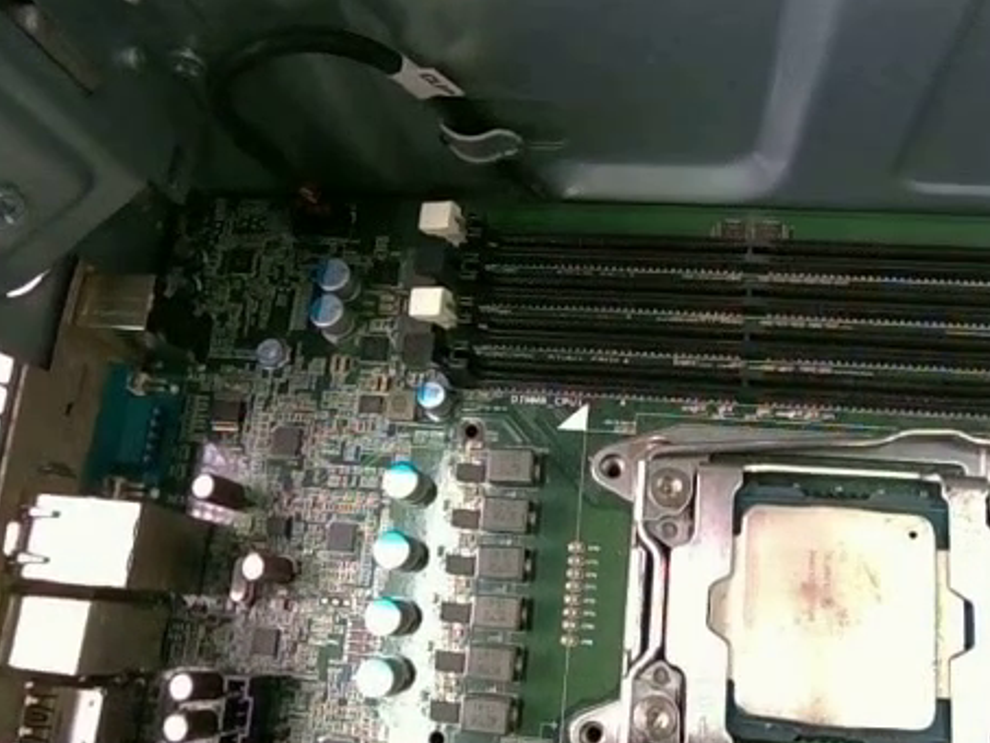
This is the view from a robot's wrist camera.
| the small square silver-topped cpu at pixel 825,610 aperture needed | 4.3 centimetres |
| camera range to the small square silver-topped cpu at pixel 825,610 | 17.0 centimetres |
